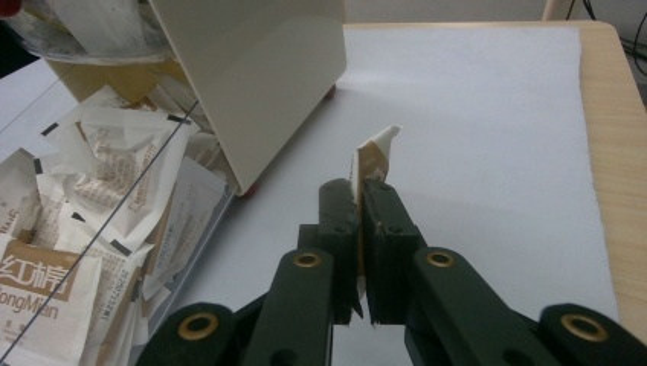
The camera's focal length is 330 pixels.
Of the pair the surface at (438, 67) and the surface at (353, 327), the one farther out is the surface at (438, 67).
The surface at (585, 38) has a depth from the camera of 32.3 cm.
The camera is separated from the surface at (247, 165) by 19.4 cm.
